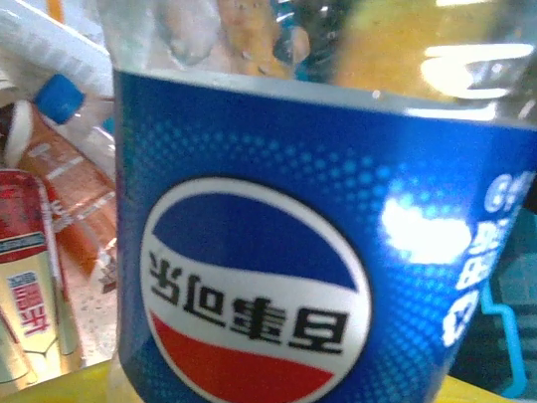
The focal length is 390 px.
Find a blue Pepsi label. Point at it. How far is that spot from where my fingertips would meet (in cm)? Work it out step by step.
Where the fingertips would meet: at (255, 380), depth ≈ 9.3 cm
Blue Pepsi label: at (311, 246), depth ≈ 4.3 cm
Ahead = object depth - fingertip depth = 4.3 - 9.3 = -5.0 cm
Right of the fingertips ≈ 0.6 cm
Down from the fingertips ≈ -3.3 cm
Straight-line distance = √(ahead² + right² + down²) = √((-5.0)² + 0.6² + (-3.3)²) = 6.0 cm
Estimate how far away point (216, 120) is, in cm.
4.3
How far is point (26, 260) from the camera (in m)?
0.21
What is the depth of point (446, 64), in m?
0.04
